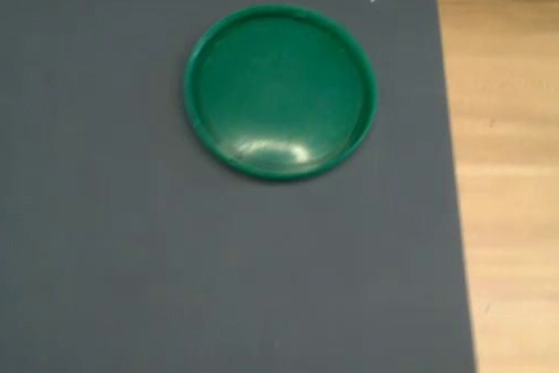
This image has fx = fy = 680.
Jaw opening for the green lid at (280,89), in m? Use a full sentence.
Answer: From the image, the width of the green lid at (280,89) is estimated at 0.089 metres.
